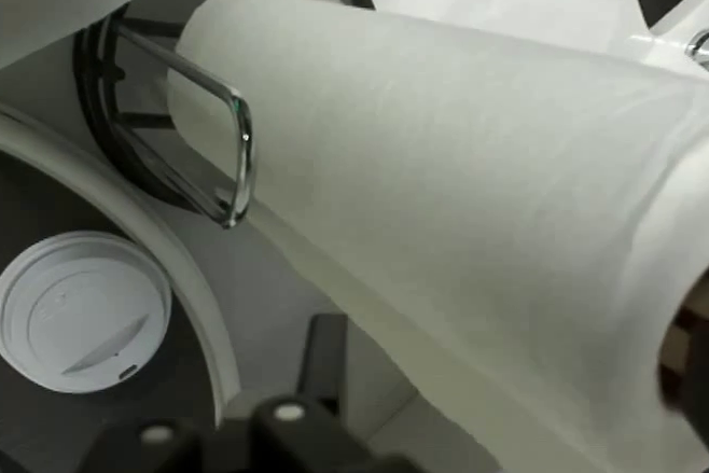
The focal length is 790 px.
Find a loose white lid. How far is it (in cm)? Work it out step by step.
Location: (81, 311)
Edge pixels: (31, 381), (129, 240)
Size in the image = sqrt((129 - 31)^2 + (381 - 240)^2) = 172 px
Real size: about 9.0 cm
Distance from the camera = focal length * real size / size in the image = 790 * 9.0 / 172 = 41.3 cm
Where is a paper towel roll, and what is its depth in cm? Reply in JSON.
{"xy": [495, 172], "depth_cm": 19.5}
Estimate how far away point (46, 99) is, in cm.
39.5
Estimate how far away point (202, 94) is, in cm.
32.6
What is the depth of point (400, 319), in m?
0.235
